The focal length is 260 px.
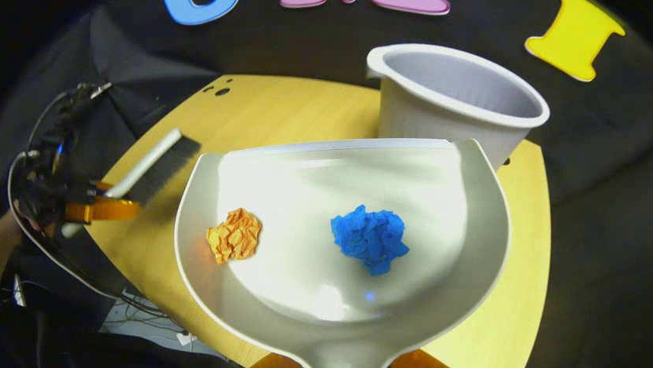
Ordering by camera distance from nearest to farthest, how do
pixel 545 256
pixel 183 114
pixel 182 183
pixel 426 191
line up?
pixel 426 191, pixel 545 256, pixel 182 183, pixel 183 114

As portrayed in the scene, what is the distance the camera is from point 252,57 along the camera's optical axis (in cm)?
55.6

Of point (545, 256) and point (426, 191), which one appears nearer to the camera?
point (426, 191)

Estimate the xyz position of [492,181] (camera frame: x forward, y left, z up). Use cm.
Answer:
(13.1, -10.1, 0.6)

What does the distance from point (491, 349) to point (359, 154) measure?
0.26 meters

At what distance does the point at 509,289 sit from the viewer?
0.674 feet

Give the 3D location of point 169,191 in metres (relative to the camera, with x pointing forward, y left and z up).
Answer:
(0.354, 0.257, -0.001)

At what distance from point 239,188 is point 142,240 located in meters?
0.26

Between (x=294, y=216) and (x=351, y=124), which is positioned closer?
(x=294, y=216)

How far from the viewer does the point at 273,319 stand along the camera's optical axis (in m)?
0.12

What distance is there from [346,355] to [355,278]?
0.06 meters

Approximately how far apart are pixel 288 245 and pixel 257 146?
0.910ft

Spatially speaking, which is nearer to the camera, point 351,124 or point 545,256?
point 545,256

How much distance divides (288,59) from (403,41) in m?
0.27

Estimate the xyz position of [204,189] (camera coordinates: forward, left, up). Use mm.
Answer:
(171, 90, -1)

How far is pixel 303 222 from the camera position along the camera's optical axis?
0.16 m

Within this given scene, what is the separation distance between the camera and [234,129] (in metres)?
0.43

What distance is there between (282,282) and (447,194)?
0.13 m

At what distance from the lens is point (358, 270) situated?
0.14 metres

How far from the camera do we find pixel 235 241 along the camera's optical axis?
0.496 ft

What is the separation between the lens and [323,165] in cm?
18.1

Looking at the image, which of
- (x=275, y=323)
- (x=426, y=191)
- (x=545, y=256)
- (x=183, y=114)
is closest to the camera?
(x=275, y=323)

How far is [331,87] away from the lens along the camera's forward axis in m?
0.49
